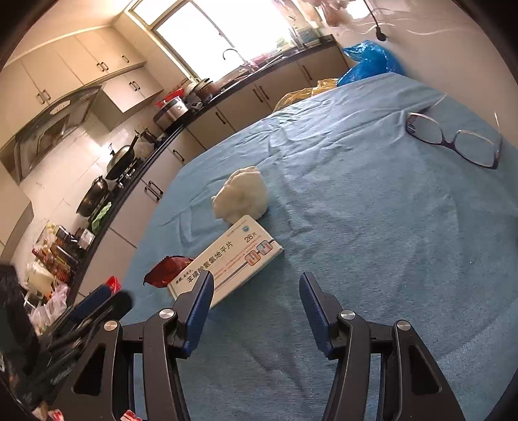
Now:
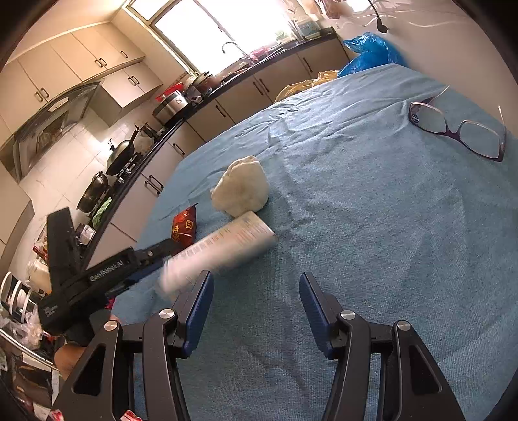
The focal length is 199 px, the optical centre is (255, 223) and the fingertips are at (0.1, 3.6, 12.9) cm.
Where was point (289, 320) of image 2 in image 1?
[289, 324]
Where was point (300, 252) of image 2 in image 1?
[299, 260]
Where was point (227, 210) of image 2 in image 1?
[228, 219]
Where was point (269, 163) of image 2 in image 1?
[269, 173]
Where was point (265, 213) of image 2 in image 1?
[265, 221]
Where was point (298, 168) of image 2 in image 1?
[297, 178]
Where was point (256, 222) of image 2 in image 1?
[257, 229]
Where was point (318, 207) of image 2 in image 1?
[317, 216]
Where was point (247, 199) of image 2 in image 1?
[247, 207]
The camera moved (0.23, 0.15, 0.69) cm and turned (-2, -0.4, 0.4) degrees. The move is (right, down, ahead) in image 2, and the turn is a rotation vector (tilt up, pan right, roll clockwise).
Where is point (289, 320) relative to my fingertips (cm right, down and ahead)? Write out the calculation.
Same point in image 1: (289, 324)
Lens distortion: too large to triangulate
Depth by eye ~ 12.9 cm
Right of the camera ~ 2.5 cm
Down from the camera ~ 7.0 cm
From the fingertips = (right, down, depth) - fingertips = (2.5, 7.0, 12.9) - (0.1, 3.6, 12.9) = (2.4, 3.4, 0.0) cm
Is that point where the fingertips would close? no
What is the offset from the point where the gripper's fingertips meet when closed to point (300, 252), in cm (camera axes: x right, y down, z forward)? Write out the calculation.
Same point in image 1: (299, 260)
Lens distortion: small
With the camera's turn undone = (299, 260) rotated by (2, 0.4, -0.4) degrees = (300, 253)
Parallax in y = 253 - 252 = 1 px, too small to triangulate
Depth by eye ~ 15.9 cm
Right of the camera = (x - centre x) * depth / focal length = (300 - 255) * 15.9 / 199 = 3.6 cm
Down from the camera = (y - centre y) * depth / focal length = (252 - 223) * 15.9 / 199 = 2.3 cm
From the fingertips = (right, down, depth) - fingertips = (3.6, 2.3, 15.9) - (0.1, 3.6, 12.9) = (3.5, -1.3, 3.0) cm
Is that point where the fingertips would close? no
